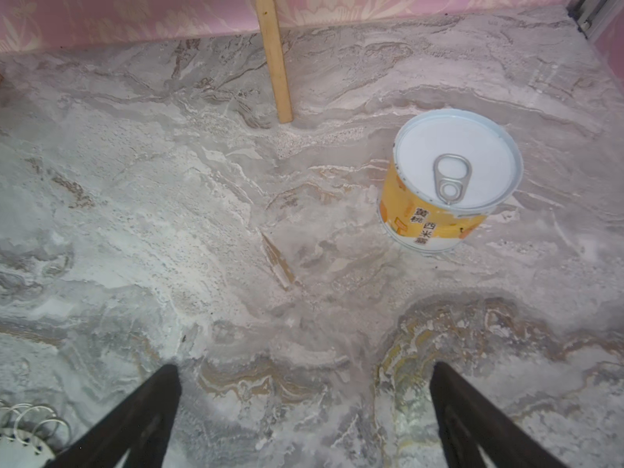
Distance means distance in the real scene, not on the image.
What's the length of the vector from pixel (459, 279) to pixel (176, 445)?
Roughly 9 inches in a straight line.
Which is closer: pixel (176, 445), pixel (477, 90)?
Closer: pixel (176, 445)
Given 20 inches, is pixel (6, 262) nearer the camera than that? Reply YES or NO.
YES
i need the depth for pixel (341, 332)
Approximately 7 inches.
